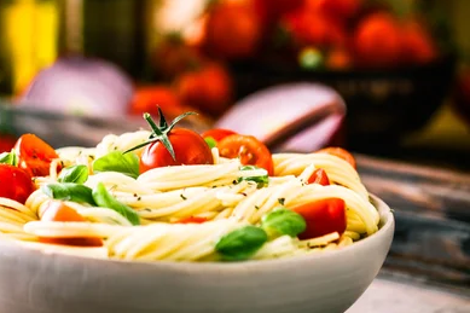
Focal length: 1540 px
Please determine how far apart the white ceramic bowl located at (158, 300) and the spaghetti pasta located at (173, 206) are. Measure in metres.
Around 0.047 metres
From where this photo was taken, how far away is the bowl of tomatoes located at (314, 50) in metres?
Around 0.976 metres
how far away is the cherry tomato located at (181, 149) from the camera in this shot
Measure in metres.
Around 0.590 metres
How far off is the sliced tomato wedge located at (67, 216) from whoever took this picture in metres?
Around 0.544 metres
